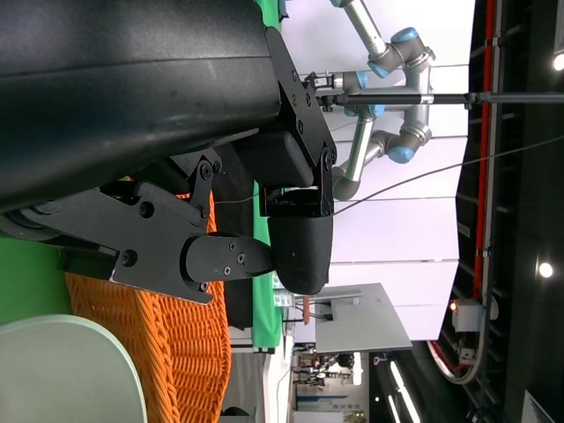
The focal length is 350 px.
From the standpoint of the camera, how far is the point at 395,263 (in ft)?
7.07

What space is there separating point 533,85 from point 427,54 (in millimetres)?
2251

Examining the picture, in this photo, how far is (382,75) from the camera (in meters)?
1.55

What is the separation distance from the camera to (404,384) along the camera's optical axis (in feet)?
16.88

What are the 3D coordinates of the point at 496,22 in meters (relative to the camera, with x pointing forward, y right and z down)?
(3.230, 1.986, -1.808)

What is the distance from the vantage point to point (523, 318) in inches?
136.43

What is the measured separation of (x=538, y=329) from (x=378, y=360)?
2358 millimetres

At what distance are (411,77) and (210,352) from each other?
1521mm

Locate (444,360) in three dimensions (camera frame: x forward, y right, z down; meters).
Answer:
(4.816, 2.214, 2.092)

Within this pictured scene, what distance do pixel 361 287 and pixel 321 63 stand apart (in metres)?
1.20

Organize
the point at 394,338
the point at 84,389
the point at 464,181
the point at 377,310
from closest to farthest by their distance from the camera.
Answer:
1. the point at 84,389
2. the point at 394,338
3. the point at 377,310
4. the point at 464,181

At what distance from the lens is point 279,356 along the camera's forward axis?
1.28 metres

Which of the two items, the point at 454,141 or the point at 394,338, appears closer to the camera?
the point at 394,338

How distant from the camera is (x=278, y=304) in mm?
1006

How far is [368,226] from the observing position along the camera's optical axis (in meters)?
2.07

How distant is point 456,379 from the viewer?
4.59m

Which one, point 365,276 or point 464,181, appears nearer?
point 365,276

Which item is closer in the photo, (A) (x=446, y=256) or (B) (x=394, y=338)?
(B) (x=394, y=338)

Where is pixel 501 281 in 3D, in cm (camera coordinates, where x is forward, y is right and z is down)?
(387.8, 243.6, 78.4)

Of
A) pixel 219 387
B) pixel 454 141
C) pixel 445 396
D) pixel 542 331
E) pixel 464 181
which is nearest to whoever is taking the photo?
pixel 219 387

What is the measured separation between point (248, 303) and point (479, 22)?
4141 millimetres

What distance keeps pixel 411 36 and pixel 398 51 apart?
77 millimetres

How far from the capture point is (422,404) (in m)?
5.11
